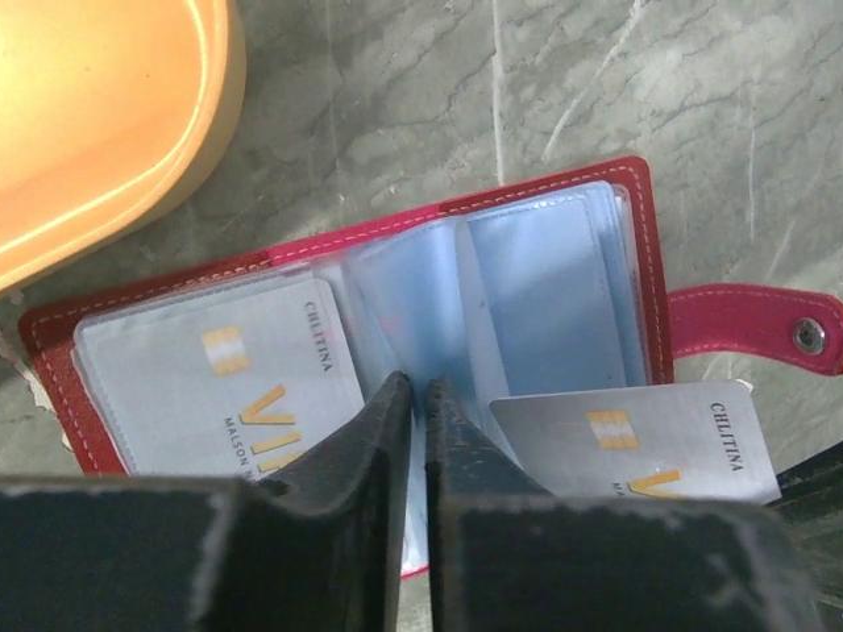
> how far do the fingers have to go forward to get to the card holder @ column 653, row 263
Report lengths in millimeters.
About 32 millimeters
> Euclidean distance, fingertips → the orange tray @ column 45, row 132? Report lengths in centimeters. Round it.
About 10 centimeters
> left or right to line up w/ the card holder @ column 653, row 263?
Right
